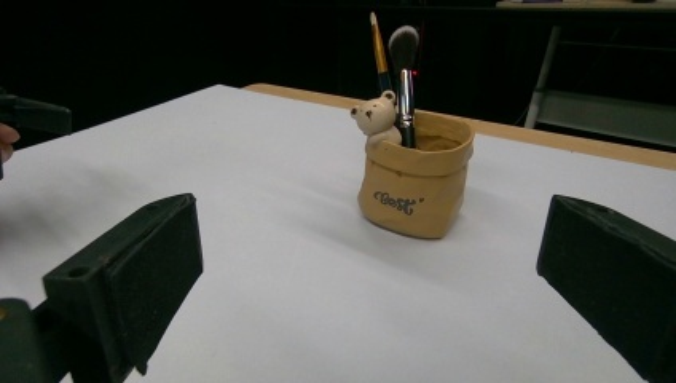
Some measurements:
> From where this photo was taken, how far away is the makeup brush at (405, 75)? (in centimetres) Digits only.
27.0
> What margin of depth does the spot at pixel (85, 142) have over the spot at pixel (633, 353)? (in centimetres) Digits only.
39.9
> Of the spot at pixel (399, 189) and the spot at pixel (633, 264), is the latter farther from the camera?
no
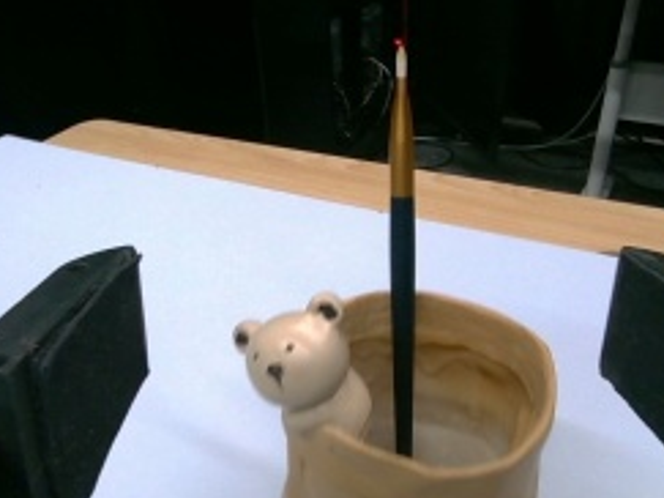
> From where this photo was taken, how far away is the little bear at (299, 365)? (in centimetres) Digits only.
14.7
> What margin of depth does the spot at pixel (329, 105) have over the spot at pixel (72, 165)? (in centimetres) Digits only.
109.6
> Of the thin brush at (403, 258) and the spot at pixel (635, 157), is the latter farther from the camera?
yes
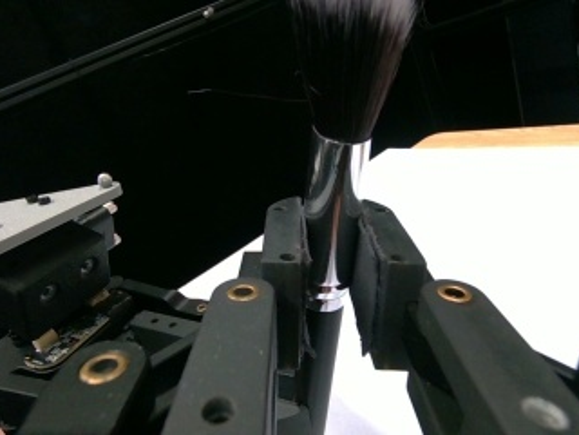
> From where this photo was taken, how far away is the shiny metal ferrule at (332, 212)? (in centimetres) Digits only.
9.2
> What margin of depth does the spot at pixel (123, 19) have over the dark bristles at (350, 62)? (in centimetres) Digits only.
92.6
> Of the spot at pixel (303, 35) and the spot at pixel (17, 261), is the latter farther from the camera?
yes
